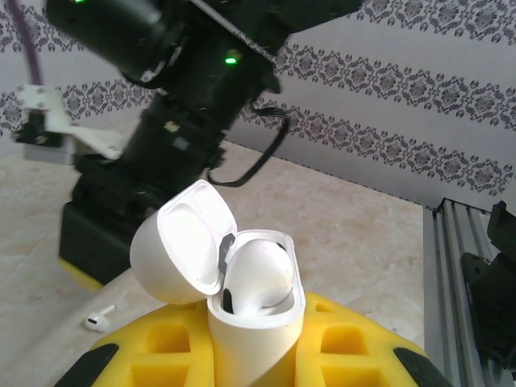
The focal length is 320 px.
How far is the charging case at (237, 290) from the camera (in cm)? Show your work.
True size ≈ 4.1 cm
Endpoints: (169, 201), (286, 353)
Size in pixels = √((286 - 169)² + (353 - 201)²) = 192 px
Distance from the camera = focal length × true size / size in pixels = 320 × 4.1 / 192 = 6.8 cm
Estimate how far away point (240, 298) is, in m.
0.067
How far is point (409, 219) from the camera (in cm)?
57.8
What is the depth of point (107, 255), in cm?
20.0
